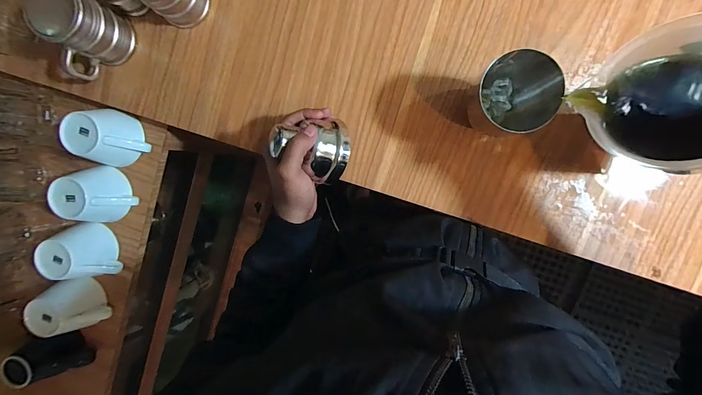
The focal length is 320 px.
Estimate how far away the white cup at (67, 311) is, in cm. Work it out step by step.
Opposite edges: (22, 318), (105, 295)
True size ≈ 13.6 cm
Size in the image = √((105 - 22)² + (318 - 295)²) = 86 px
Depth = focal length · true size / size in the image = 320 · 13.6 / 86 = 50.6 cm
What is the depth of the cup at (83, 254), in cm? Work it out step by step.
Opposite edges: (33, 257), (119, 247)
True size ≈ 13.4 cm
Size in the image = √((119 - 33)² + (257 - 247)²) = 87 px
Depth = focal length · true size / size in the image = 320 · 13.4 / 87 = 49.3 cm
